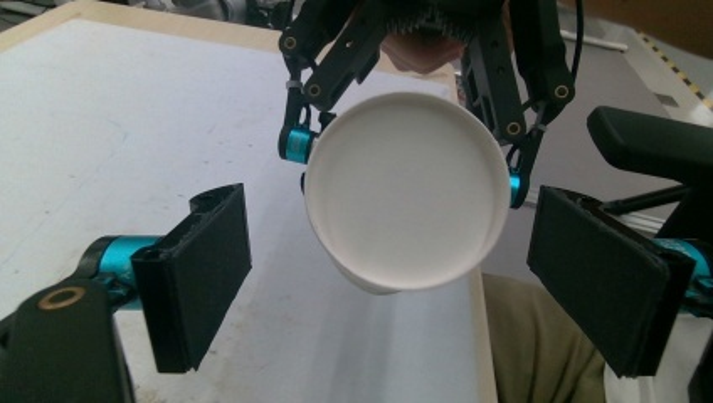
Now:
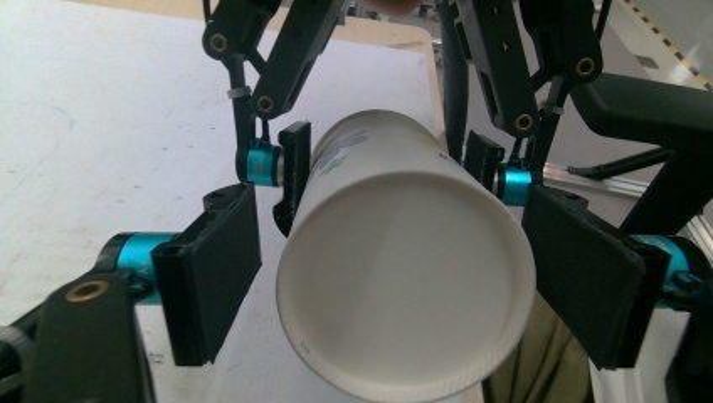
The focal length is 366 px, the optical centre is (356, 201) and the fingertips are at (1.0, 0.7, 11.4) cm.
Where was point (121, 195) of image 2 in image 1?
[167, 202]
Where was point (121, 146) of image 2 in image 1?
[168, 158]
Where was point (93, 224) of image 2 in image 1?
[141, 227]
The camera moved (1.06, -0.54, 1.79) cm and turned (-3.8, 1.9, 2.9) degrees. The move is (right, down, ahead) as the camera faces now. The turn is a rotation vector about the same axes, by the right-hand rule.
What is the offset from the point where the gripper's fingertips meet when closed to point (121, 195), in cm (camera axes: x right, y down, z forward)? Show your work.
In image 1: (167, 202)
Lens distortion: small
Without the rotation = (167, 202) rotated by (3.8, -1.9, -2.9) degrees = (151, 188)
Shift in x = 151 - 121 = 30 px
Pixels from centre = 151 - 356 = -205 px
Depth = (focal length * move right - pixels from centre * move ahead) / shift = (366 * 1.06 - (-205) * 1.79) / 30 = (387.96 - (-366.95)) / 30 = 754.91 / 30 = 25.2 cm
Right of the camera = (x - centre x) * depth / focal length = (121 - 356) * 25.2 / 366 = -16.2 cm
Down from the camera = (y - centre y) * depth / focal length = (195 - 201) * 25.2 / 366 = -0.4 cm
From the fingertips = (right, down, depth) - fingertips = (-16.2, -0.4, 25.2) - (1.0, 0.7, 11.4) = (-17.2, -1.1, 13.8) cm
Would closing now pinch that exact spot? no
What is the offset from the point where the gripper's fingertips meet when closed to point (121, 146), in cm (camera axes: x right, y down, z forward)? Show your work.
In image 1: (168, 158)
Lens distortion: small
Without the rotation = (168, 158) rotated by (3.8, -1.9, -2.9) degrees = (148, 142)
Shift in x = 148 - 121 = 27 px
Pixels from centre = 148 - 356 = -208 px
Depth = (focal length * move right - pixels from centre * move ahead) / shift = (366 * 1.06 - (-208) * 1.79) / 27 = (387.96 - (-372.32)) / 27 = 760.28 / 27 = 28.2 cm
Right of the camera ~ -18.3 cm
Down from the camera ~ -4.2 cm
From the fingertips = (right, down, depth) - fingertips = (-18.3, -4.2, 28.2) - (1.0, 0.7, 11.4) = (-19.3, -4.9, 16.8) cm
Would closing now pinch that exact spot? no
